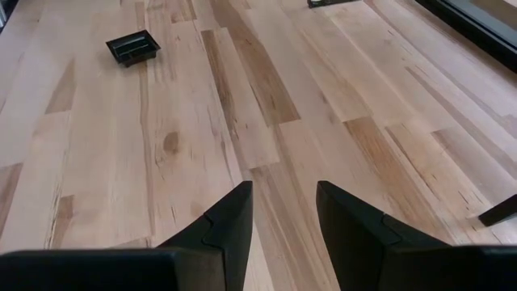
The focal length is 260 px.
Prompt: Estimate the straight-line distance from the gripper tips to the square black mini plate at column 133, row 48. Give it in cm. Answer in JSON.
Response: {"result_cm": 37.3}

